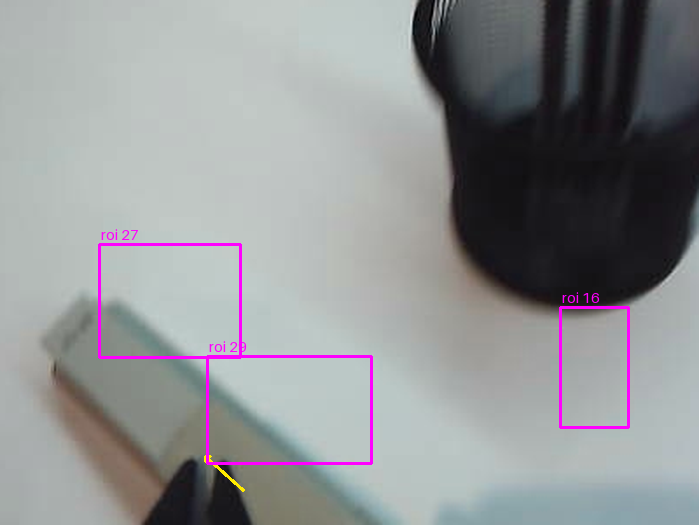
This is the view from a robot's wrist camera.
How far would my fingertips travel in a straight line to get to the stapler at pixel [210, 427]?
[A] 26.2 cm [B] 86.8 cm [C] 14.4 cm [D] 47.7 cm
C
